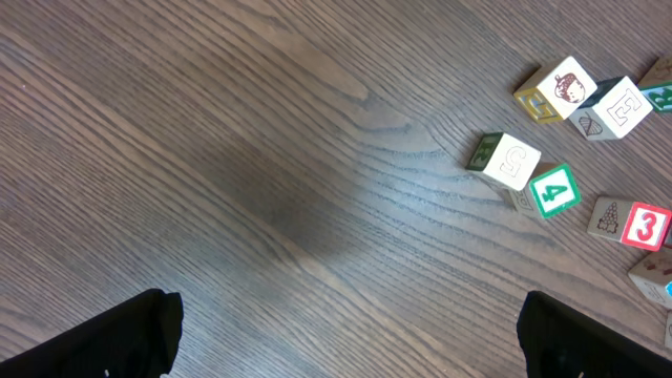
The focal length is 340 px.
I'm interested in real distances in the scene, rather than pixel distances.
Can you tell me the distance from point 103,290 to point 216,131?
0.147 m

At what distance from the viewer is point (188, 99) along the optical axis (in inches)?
9.54

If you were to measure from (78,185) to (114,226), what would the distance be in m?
0.039

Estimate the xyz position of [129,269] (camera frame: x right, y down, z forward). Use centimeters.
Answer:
(-15.5, 5.9, 25.2)

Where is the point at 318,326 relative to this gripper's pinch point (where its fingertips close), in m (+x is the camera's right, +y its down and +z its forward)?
(-0.014, 0.072, 0.168)

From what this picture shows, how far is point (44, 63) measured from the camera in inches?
9.27

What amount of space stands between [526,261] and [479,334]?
0.225 ft

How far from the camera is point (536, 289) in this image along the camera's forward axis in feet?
0.882

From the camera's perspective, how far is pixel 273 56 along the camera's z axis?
24.2 cm

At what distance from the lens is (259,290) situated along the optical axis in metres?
0.258

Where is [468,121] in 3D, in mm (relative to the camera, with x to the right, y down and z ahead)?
(98, -51, 253)

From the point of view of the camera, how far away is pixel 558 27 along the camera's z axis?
0.249 metres

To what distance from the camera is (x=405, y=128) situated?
0.825 ft

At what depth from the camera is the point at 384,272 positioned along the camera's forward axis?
0.261 meters

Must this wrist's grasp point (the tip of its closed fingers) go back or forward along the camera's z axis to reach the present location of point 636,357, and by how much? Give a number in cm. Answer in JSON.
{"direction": "back", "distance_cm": 3.5}

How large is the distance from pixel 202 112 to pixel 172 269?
0.118 m

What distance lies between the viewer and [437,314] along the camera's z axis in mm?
267

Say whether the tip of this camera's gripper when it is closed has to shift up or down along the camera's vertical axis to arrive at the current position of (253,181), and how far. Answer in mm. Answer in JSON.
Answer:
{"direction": "up", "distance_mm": 40}

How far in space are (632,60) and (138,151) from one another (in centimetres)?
37.2

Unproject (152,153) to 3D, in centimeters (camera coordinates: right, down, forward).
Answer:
(-13.3, -2.6, 24.5)

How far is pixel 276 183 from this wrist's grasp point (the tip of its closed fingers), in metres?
0.166

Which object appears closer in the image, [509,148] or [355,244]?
[509,148]

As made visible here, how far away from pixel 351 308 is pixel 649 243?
0.215 meters

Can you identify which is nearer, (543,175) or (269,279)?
(543,175)
